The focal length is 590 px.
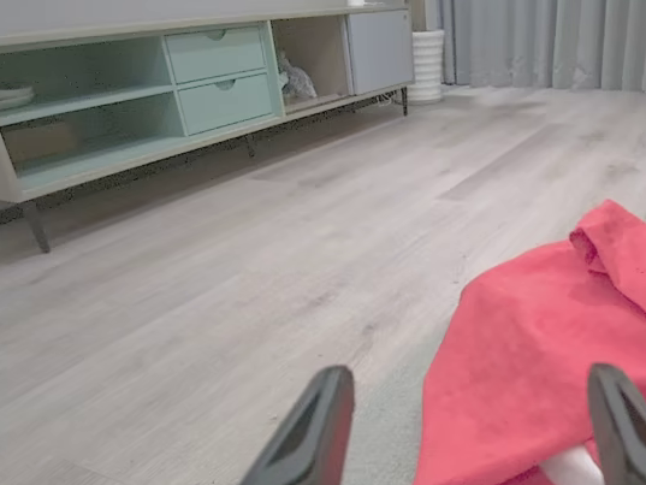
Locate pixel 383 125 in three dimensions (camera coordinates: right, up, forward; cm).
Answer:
(29.8, 55.6, 294.7)

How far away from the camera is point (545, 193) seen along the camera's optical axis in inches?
69.19

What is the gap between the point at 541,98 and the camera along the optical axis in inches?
132.08

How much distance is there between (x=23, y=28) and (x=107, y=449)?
1.56m

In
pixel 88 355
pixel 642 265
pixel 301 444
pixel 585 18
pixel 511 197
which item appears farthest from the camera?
pixel 585 18

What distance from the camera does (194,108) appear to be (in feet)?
6.87

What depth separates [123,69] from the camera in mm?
2110

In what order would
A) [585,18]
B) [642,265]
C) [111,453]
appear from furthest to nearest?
[585,18] > [111,453] > [642,265]

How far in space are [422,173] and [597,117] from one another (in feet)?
4.07

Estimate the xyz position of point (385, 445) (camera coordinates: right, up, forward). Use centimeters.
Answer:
(2.9, -10.0, 28.1)

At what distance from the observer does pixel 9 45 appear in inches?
64.11

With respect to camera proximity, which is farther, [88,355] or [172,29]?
[172,29]

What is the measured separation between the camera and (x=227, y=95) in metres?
2.20

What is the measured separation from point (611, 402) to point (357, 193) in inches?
74.48

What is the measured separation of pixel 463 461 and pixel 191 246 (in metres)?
1.53

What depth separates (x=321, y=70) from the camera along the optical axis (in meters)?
2.79

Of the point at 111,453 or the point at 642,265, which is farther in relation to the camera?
the point at 111,453

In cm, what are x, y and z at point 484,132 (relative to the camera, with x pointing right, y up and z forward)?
(71.1, 49.2, 262.2)

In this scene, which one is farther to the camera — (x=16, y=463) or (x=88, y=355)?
(x=88, y=355)

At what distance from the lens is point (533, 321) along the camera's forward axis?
0.23 metres

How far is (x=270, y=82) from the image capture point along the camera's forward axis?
2344 mm

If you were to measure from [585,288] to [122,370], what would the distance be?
1.02 metres

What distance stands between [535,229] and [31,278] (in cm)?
124.7
